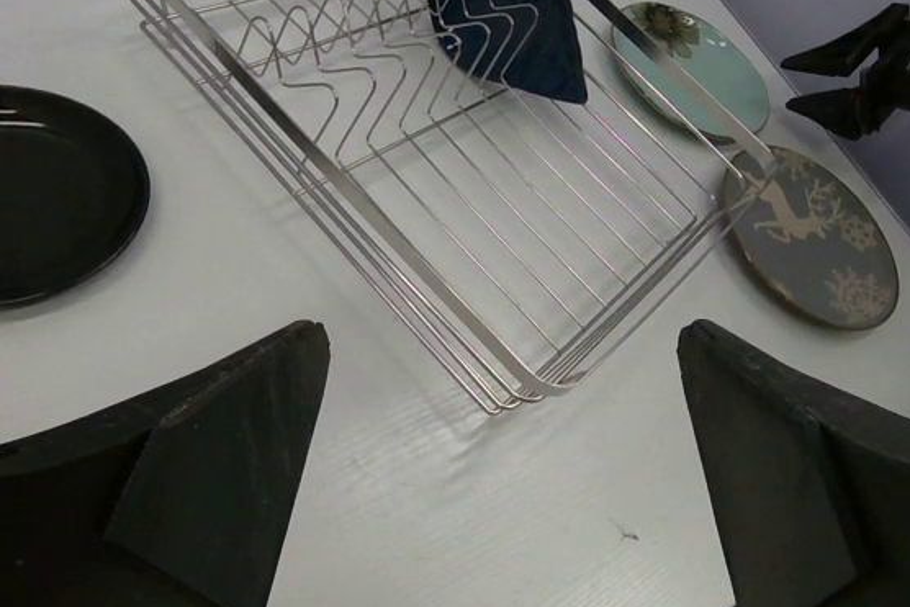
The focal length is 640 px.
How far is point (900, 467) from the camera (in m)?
0.06
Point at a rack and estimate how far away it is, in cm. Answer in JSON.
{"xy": [521, 226], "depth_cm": 51.1}
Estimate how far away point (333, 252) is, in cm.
43.4
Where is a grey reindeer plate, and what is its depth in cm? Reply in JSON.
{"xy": [806, 238], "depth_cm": 64.8}
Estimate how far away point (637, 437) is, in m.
0.46
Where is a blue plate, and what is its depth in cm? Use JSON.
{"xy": [693, 41], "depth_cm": 75.0}
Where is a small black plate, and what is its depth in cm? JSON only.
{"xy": [74, 177], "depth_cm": 38.5}
